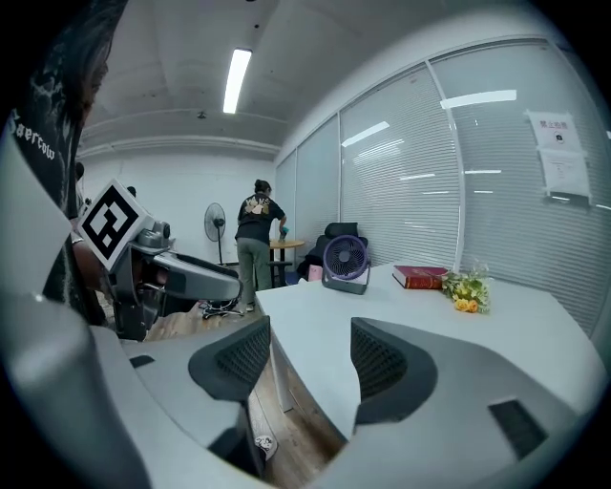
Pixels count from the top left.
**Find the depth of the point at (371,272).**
0.70 m.

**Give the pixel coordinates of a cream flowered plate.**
Not visible.

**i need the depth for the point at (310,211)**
2.04 m.

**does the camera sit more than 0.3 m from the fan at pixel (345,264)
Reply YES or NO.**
YES.

